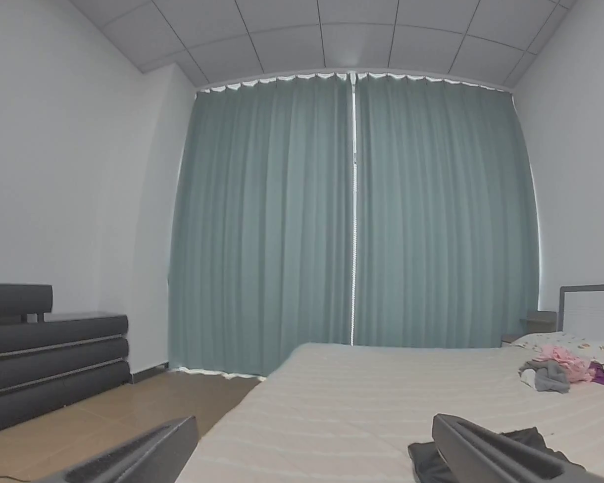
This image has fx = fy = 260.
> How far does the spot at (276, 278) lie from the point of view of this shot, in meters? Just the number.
2.049
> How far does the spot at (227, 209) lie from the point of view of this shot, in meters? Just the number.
2.269
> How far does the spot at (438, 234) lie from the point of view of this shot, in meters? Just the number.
1.905
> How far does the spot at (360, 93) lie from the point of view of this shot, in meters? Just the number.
2.299
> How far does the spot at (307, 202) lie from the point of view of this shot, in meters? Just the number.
2.132
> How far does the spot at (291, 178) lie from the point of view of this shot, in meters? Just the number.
2.206
